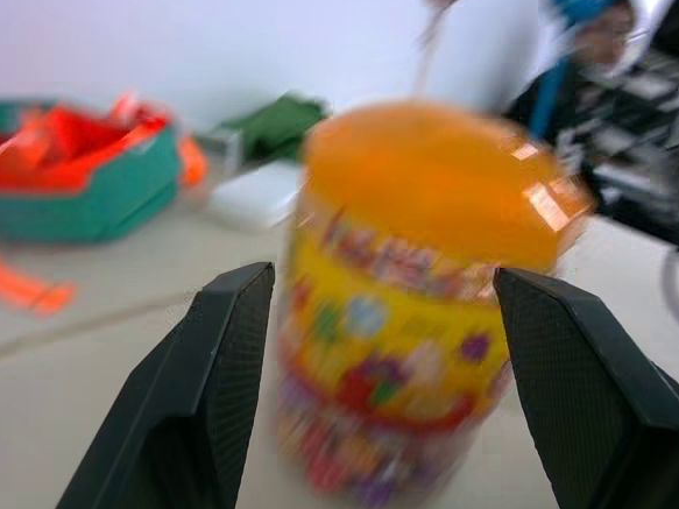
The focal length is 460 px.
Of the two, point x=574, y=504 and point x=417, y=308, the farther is point x=417, y=308.
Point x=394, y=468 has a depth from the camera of 21.7 cm.
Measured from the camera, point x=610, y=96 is 28.7 cm away.
